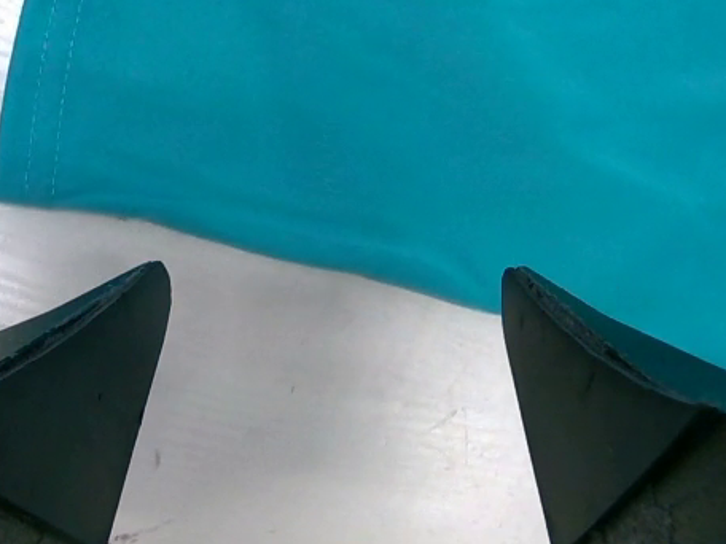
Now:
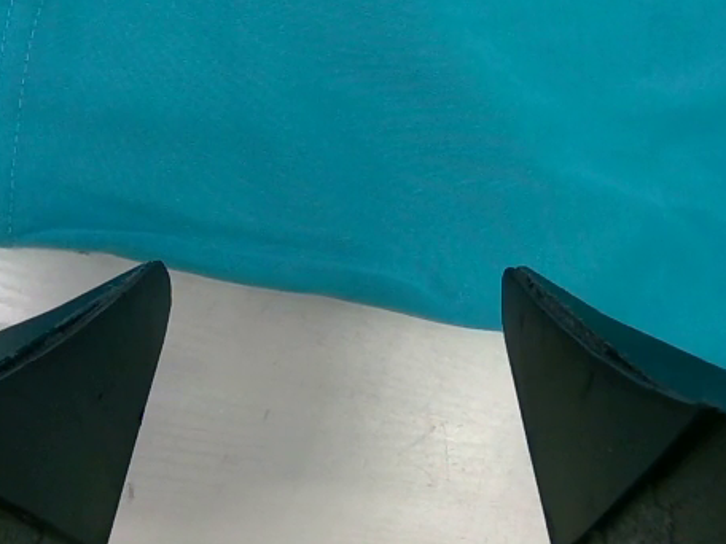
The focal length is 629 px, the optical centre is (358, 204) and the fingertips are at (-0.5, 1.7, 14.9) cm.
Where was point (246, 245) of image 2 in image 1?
[280, 219]
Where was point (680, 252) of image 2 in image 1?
[701, 248]
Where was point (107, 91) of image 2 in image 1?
[152, 59]
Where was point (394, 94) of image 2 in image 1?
[432, 78]
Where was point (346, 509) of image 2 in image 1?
[363, 489]
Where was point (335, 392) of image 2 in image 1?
[359, 371]
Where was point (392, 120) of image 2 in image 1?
[429, 103]
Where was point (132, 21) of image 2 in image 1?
out of view
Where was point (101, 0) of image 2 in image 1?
out of view
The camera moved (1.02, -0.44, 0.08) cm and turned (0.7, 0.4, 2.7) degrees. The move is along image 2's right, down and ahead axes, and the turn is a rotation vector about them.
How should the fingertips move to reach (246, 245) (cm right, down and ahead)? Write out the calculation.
Match in image 1: (280, 219)
Lens distortion: small
With the camera's turn undone = (280, 219) rotated by (-0.7, -0.4, -2.7) degrees = (276, 230)
Parallax in x = 276 - 246 = 30 px
Pixels from centre = 276 - 358 = -82 px
Depth = (focal length * move right - pixels from centre * move ahead) / parallax = (629 * 1.02 - (-82) * 0.08) / 30 = (641.58 - (-6.56)) / 30 = 648.14 / 30 = 21.6 cm
Right of the camera = (x - centre x) * depth / focal length = (246 - 358) * 21.6 / 629 = -3.8 cm
Down from the camera = (y - centre y) * depth / focal length = (245 - 204) * 21.6 / 629 = 1.4 cm
Offset = (right, down, depth) - fingertips = (-3.8, 1.4, 21.6) - (-0.5, 1.7, 14.9) = (-3.3, -0.3, 6.7) cm
Between the fingers? no
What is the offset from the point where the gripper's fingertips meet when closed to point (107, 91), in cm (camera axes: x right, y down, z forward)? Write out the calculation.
Match in image 1: (152, 59)
Lens distortion: small
With the camera's turn undone = (152, 59) rotated by (-0.7, -0.4, -2.7) degrees = (141, 77)
Parallax in x = 141 - 107 = 34 px
Pixels from centre = 141 - 358 = -217 px
Depth = (focal length * move right - pixels from centre * move ahead) / parallax = (629 * 1.02 - (-217) * 0.08) / 34 = (641.58 - (-17.36)) / 34 = 658.94 / 34 = 19.4 cm
Right of the camera = (x - centre x) * depth / focal length = (107 - 358) * 19.4 / 629 = -7.7 cm
Down from the camera = (y - centre y) * depth / focal length = (91 - 204) * 19.4 / 629 = -3.5 cm
Offset = (right, down, depth) - fingertips = (-7.7, -3.5, 19.4) - (-0.5, 1.7, 14.9) = (-7.2, -5.2, 4.5) cm
Between the fingers? no
